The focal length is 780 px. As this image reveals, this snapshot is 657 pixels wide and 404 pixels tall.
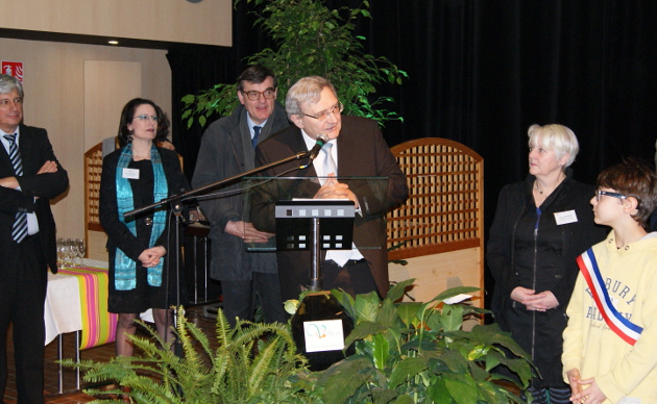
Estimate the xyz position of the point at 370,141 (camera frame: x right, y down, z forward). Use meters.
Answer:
(0.16, -0.23, 2.96)

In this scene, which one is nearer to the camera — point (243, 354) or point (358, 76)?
point (243, 354)

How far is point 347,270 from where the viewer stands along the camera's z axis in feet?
8.98

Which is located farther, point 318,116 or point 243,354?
point 318,116

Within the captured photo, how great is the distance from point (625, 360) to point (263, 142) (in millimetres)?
1488

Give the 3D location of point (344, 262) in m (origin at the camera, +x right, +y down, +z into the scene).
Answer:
(0.06, 0.21, 2.66)

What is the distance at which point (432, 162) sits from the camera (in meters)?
4.97

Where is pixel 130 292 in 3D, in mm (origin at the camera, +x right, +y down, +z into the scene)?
(-999, 456, 3975)

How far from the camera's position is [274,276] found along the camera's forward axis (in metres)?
3.54

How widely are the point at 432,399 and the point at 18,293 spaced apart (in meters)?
2.50

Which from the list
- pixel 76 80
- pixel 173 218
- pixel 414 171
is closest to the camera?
pixel 173 218

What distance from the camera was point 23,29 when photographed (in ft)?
22.1

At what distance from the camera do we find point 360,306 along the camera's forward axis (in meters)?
2.24

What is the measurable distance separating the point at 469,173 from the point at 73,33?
3.95 metres

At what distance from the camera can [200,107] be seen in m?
5.07

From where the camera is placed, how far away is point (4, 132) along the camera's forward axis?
3.78 meters

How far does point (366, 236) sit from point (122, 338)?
2.08m

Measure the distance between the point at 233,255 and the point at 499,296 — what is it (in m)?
1.23

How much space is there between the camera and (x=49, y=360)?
5316 mm

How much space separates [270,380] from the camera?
1.97 metres

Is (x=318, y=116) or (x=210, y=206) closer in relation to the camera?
(x=318, y=116)

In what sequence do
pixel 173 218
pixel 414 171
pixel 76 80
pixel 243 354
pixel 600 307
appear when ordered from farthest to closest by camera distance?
pixel 76 80 → pixel 414 171 → pixel 173 218 → pixel 600 307 → pixel 243 354

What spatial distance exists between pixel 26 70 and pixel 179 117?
1628 millimetres
